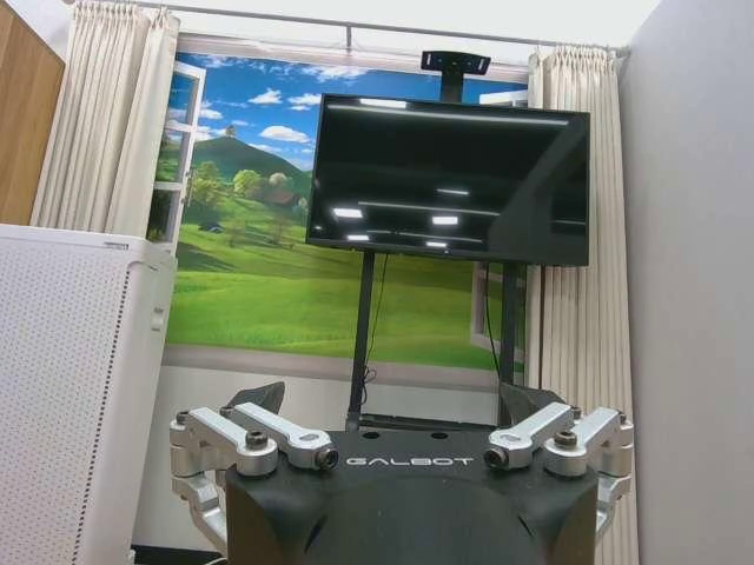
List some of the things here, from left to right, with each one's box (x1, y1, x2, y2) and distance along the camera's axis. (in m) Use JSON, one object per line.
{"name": "white perforated cabinet", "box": [0, 225, 176, 565], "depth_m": 1.265}
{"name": "cream curtain", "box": [32, 1, 179, 237], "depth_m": 1.695}
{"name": "landscape wall mural", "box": [167, 53, 492, 370], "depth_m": 1.782}
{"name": "black flat-screen television", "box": [306, 94, 589, 266], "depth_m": 1.599}
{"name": "black TV stand", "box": [346, 52, 522, 431], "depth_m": 1.753}
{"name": "cream curtain", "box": [527, 47, 639, 565], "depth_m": 1.629}

